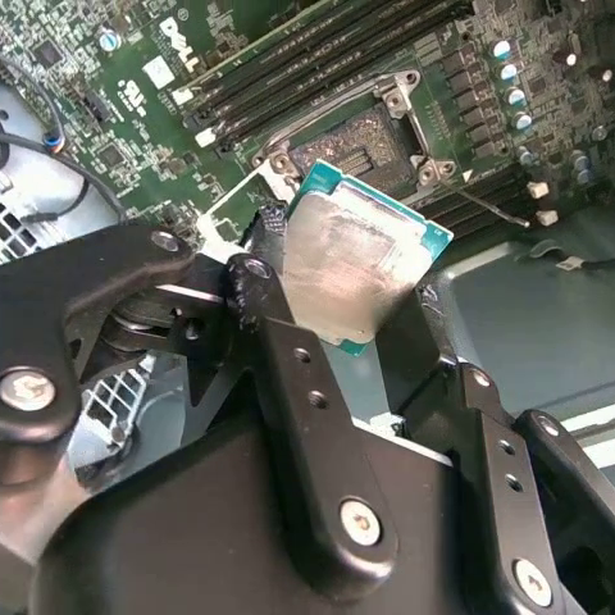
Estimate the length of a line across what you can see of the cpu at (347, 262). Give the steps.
True size: about 4.0 cm
Edge pixels: (286, 228), (404, 295)
Size in pixels = sqrt((404 - 286)^2 + (295 - 228)^2) = 136 px
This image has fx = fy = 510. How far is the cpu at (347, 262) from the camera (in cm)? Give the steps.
Depth = focal length * true size / size in pixels = 510 * 4.0 / 136 = 15.0 cm
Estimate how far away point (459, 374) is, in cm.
11.8
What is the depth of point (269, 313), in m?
0.099
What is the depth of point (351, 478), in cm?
6.7
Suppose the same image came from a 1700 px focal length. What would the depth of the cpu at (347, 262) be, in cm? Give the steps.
Depth = focal length * true size / size in pixels = 1700 * 4.0 / 136 = 50.0 cm
